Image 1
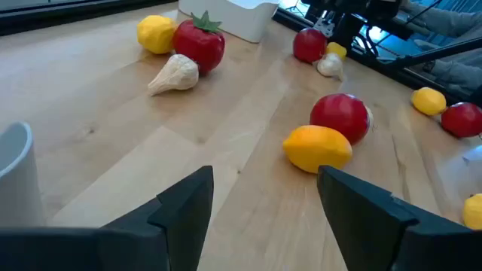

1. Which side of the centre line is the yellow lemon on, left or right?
right
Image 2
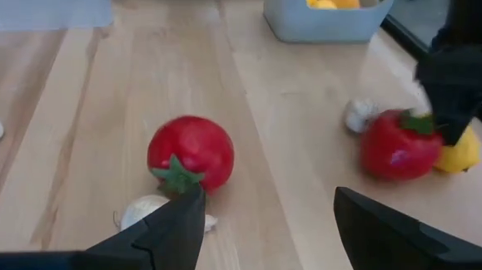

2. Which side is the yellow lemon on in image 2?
right
